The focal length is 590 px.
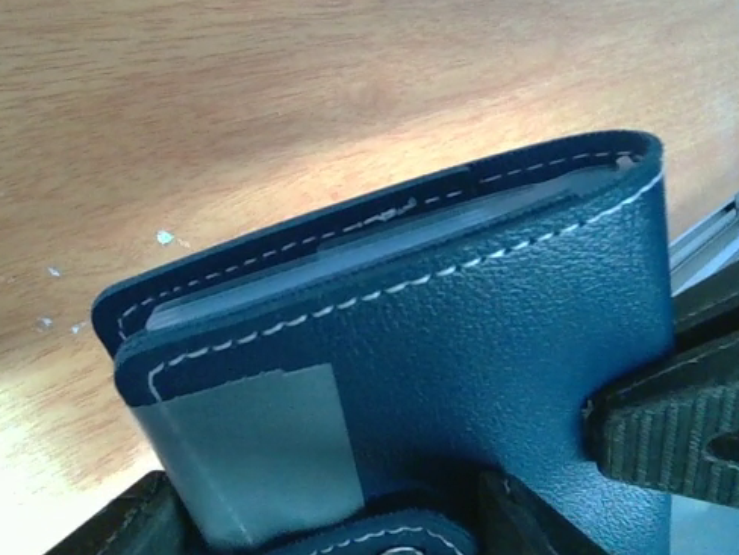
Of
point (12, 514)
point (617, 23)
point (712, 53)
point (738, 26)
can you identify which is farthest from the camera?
point (738, 26)

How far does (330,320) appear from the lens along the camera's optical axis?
71mm

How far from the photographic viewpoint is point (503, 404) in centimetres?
8.4

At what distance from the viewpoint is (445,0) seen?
263 mm

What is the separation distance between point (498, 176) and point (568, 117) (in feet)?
0.91

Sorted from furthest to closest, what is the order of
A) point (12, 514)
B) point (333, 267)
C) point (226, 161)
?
point (226, 161)
point (12, 514)
point (333, 267)

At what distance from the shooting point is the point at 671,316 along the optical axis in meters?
0.09

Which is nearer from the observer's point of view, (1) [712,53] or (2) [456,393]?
(2) [456,393]

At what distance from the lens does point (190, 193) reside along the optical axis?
18.2 centimetres

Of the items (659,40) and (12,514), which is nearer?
(12,514)

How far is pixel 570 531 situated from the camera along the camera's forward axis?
73mm

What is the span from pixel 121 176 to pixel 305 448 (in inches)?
4.77

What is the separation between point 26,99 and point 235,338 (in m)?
0.12

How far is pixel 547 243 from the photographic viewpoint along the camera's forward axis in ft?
0.24

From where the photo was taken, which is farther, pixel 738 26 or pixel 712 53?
pixel 738 26

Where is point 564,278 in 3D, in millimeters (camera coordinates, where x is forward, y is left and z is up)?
(76, -24, 0)

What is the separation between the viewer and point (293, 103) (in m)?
0.21

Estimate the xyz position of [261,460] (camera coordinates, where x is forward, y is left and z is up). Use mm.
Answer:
(76, 14, -24)

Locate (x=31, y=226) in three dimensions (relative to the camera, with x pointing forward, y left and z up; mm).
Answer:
(150, 89, 13)

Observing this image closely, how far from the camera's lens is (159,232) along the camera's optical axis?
175mm

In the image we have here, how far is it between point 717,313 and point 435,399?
48 millimetres

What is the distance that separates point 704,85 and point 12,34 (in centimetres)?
48.7
